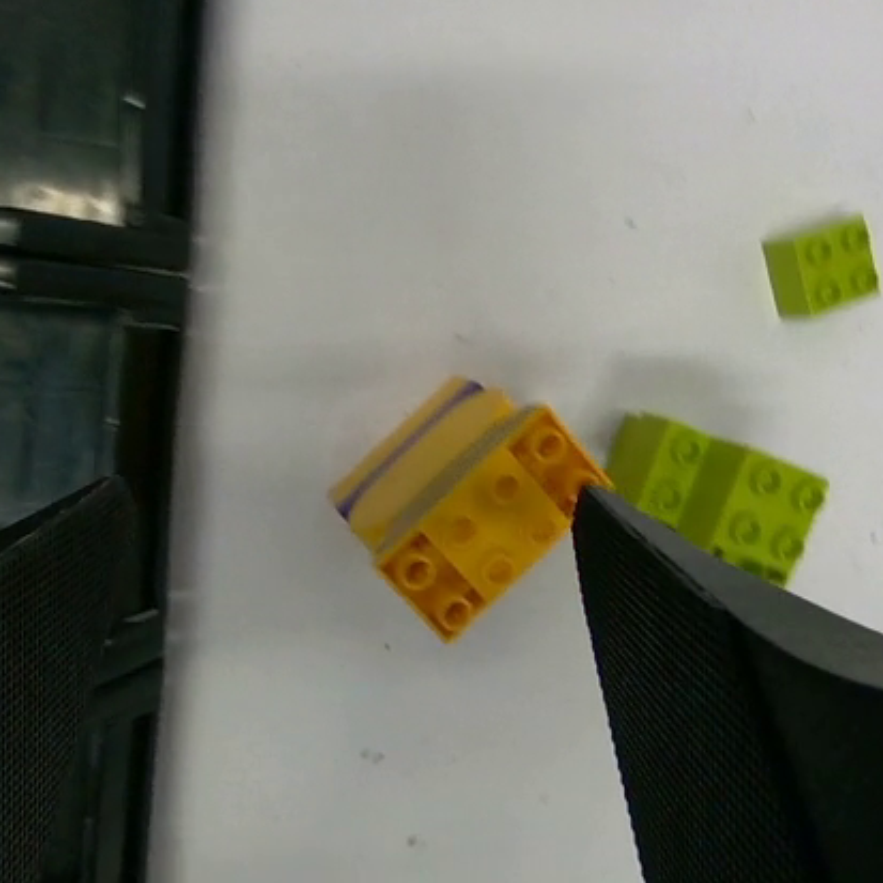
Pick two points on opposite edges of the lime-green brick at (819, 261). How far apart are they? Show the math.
Real span ≈ 3.0 cm
Opposite edges: (811, 230), (833, 308)
Span in the image = sqrt((833 - 811)^2 + (308 - 230)^2) = 81 px
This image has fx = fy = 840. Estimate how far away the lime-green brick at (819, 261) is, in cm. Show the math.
Depth = focal length * real span / span in the image = 840 * 3.0 / 81 = 31.1 cm
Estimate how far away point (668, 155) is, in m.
0.31
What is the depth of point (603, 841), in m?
0.34
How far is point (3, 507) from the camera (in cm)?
27.6
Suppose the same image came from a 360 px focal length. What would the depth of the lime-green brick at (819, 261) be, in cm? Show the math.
Depth = focal length * real span / span in the image = 360 * 3.0 / 81 = 13.3 cm
